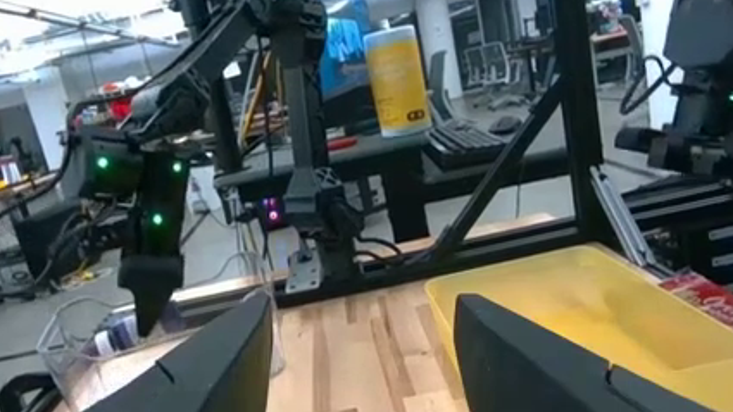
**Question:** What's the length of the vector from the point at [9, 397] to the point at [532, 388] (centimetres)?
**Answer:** Roughly 75.2 cm

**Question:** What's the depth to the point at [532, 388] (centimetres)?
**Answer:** Roughly 7.8 cm

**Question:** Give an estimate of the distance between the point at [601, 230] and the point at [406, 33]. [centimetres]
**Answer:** Roughly 57.8 cm

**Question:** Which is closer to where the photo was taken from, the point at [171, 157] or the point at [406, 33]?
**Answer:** The point at [171, 157]

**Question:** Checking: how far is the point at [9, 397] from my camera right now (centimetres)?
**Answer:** Roughly 63.6 cm

